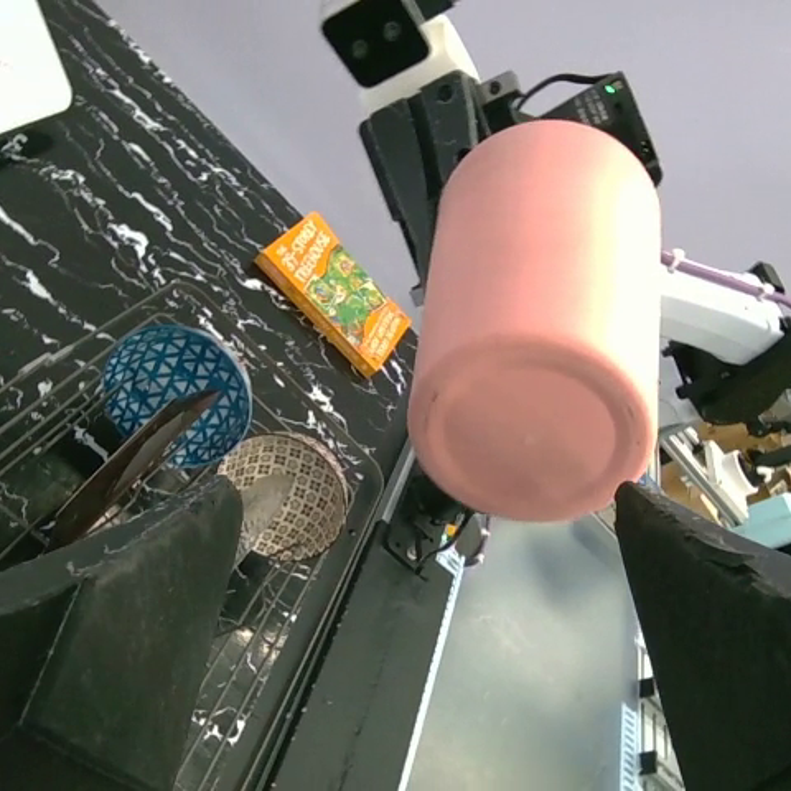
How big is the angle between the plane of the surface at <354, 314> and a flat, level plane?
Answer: 0 deg
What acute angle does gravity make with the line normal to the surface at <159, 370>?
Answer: 85 deg
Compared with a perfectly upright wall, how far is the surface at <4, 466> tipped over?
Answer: 87 deg
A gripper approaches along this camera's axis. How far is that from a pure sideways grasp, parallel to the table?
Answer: 37 deg
